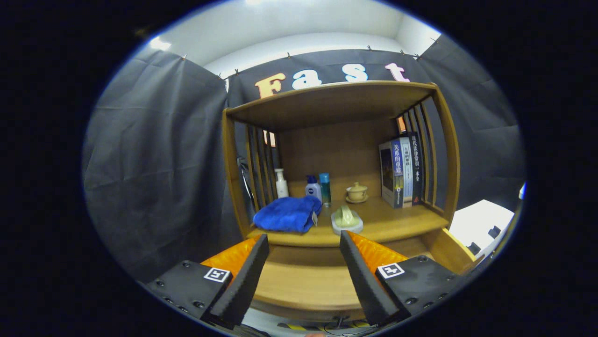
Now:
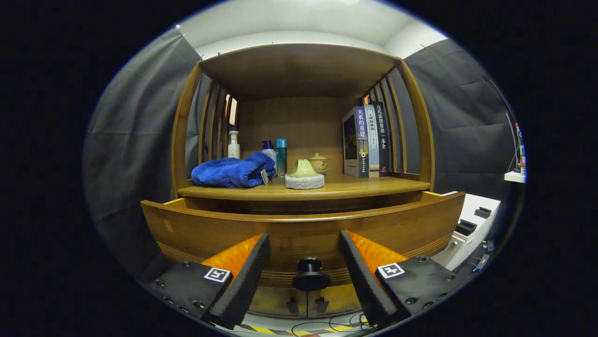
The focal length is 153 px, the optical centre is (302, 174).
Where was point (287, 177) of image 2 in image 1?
[334, 225]
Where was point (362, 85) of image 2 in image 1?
[396, 110]
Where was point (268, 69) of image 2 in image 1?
[300, 109]
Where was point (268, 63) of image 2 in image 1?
[299, 105]
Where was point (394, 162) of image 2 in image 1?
[426, 190]
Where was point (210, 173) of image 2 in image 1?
[271, 222]
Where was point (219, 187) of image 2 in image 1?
[279, 233]
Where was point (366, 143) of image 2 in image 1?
[401, 178]
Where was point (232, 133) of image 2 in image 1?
[278, 171]
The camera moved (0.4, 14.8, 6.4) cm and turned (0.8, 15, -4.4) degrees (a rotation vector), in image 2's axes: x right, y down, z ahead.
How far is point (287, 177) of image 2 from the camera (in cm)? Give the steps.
In image 1: (334, 225)
Lens distortion: too large to triangulate
Depth by eye ~ 30.1 cm
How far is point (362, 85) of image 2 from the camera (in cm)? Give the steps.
In image 1: (396, 110)
Lens distortion: too large to triangulate
Depth by eye ~ 46.8 cm
